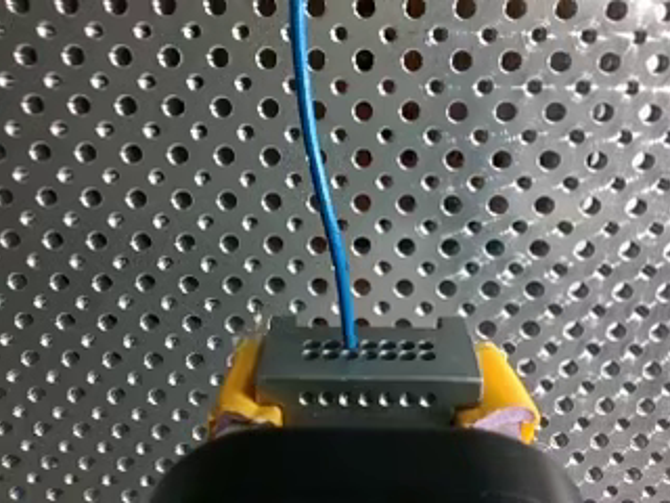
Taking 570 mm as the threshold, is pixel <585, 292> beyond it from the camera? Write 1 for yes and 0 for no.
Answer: 0
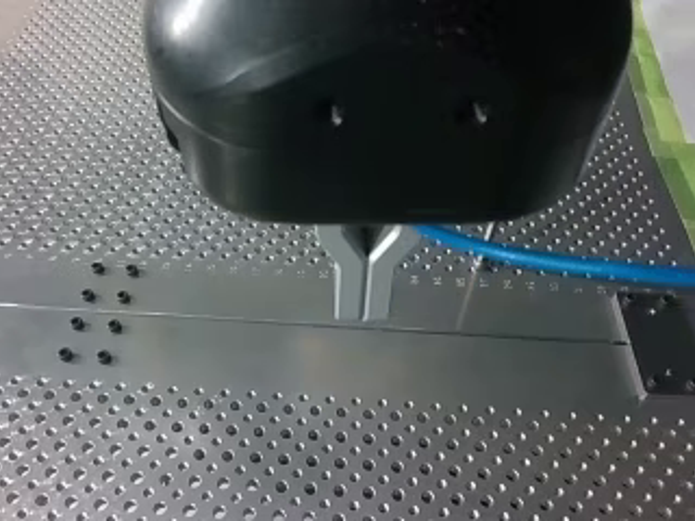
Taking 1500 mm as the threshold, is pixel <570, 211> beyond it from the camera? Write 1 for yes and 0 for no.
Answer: 0
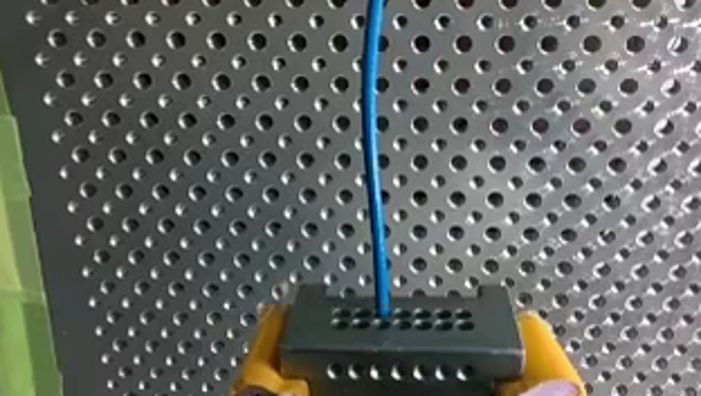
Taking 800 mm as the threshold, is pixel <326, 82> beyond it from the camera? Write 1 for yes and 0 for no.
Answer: 0
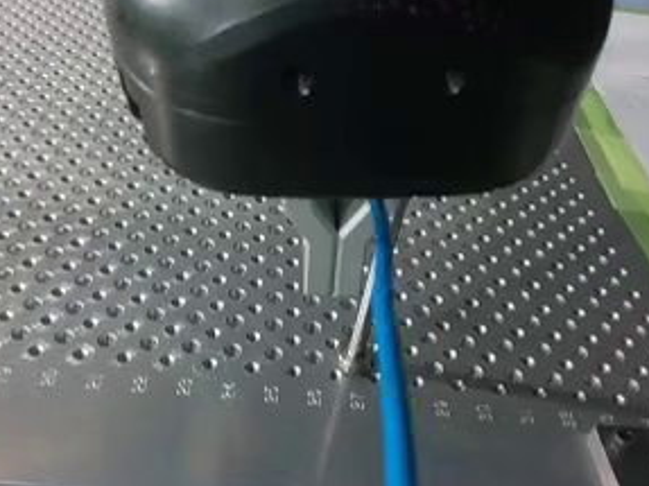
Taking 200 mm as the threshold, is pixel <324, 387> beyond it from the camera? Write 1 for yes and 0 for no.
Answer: 1
